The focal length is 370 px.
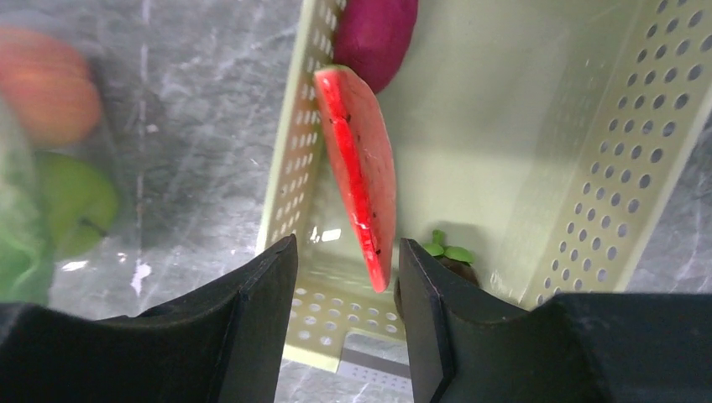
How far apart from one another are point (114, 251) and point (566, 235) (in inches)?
14.62

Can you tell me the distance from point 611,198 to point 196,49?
30.7 cm

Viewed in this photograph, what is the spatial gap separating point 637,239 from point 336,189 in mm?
196

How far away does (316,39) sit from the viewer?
201mm

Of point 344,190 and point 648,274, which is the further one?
point 648,274

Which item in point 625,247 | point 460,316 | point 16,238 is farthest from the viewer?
point 625,247

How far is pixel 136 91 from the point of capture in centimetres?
28.4

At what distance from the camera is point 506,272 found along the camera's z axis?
0.29 meters

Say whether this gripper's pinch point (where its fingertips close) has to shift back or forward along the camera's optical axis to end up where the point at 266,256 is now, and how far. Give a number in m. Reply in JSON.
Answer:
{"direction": "back", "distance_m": 0.032}

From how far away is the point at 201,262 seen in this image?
314mm

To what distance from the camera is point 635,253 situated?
200 millimetres

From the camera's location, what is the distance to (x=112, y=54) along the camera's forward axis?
0.915 ft

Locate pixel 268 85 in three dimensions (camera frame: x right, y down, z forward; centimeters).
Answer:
(-7.1, -8.7, 27.5)

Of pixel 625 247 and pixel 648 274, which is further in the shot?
pixel 648 274

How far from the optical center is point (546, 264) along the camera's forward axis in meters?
0.28

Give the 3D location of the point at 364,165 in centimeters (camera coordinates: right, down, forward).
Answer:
(0.1, -2.0, 21.6)

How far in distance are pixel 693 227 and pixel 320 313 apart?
29.0cm

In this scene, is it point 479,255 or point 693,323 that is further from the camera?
point 479,255

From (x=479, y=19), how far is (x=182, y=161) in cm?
25.0

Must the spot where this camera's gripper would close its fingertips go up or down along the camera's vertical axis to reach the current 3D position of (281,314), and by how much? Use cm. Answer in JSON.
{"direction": "down", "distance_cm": 1.9}

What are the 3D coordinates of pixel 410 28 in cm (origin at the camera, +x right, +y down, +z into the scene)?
(2.9, -10.4, 22.0)

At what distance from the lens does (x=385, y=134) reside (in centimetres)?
25.0

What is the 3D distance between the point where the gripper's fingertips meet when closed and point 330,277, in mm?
162

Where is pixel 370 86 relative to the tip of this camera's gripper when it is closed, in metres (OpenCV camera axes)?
(0.011, -0.090, 0.080)

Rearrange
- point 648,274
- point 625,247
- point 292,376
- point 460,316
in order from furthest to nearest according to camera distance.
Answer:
point 292,376 → point 648,274 → point 625,247 → point 460,316

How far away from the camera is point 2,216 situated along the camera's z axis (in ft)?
0.58

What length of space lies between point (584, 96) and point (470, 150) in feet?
0.29
